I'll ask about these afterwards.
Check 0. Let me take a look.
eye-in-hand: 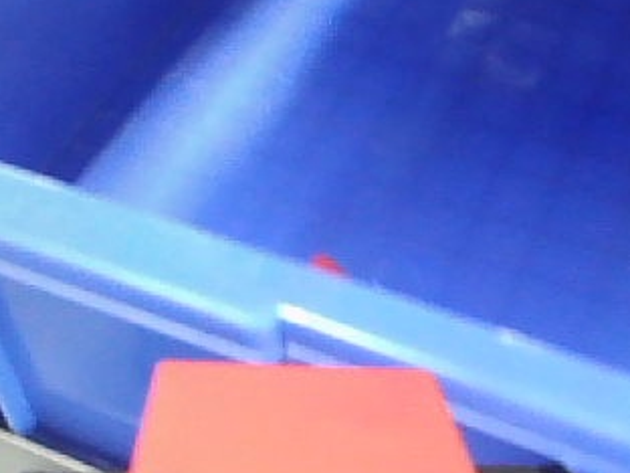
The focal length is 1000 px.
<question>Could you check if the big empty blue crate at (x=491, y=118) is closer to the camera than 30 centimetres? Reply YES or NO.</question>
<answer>NO</answer>
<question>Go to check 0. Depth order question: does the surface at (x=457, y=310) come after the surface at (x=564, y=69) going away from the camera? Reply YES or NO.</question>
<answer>NO</answer>
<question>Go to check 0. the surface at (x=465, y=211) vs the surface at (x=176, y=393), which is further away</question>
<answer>the surface at (x=465, y=211)</answer>
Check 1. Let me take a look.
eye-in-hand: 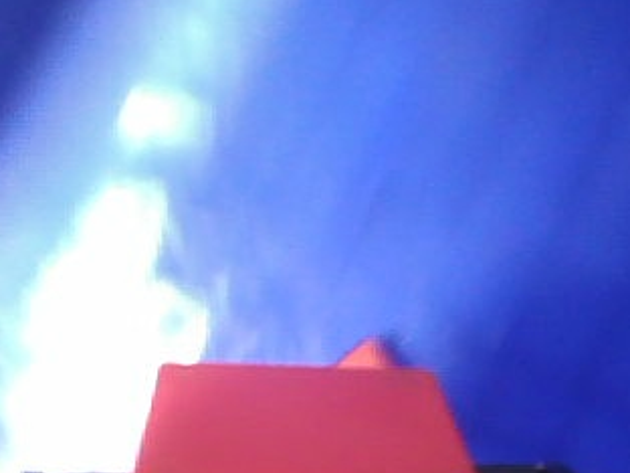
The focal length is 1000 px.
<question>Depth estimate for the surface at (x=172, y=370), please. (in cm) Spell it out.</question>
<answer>eleven centimetres</answer>
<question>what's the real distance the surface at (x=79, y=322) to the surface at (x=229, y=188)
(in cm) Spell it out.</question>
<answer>six centimetres</answer>
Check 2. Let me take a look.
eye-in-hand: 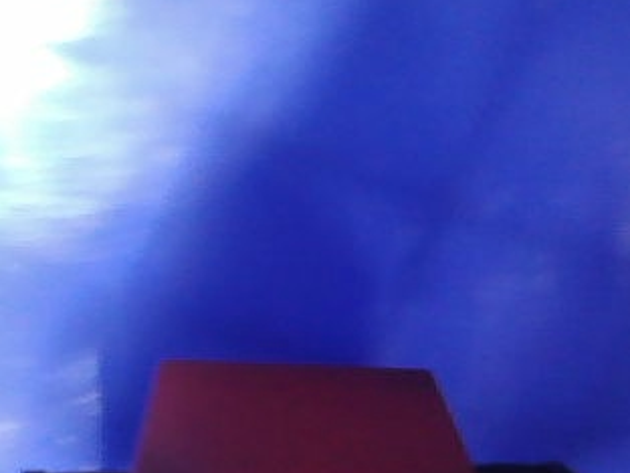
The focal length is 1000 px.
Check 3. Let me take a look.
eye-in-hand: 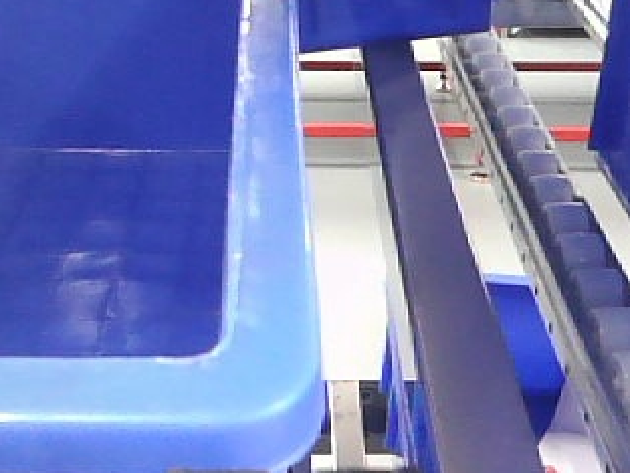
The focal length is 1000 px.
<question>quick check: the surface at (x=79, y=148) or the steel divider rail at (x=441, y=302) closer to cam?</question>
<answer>the steel divider rail at (x=441, y=302)</answer>
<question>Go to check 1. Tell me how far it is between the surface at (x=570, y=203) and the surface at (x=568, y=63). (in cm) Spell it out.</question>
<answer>five centimetres</answer>
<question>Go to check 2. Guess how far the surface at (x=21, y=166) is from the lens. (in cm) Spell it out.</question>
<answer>twelve centimetres</answer>
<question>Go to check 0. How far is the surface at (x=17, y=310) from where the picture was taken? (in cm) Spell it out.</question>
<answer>thirty-two centimetres</answer>
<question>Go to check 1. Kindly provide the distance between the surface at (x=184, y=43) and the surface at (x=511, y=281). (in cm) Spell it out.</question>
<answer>thirteen centimetres</answer>
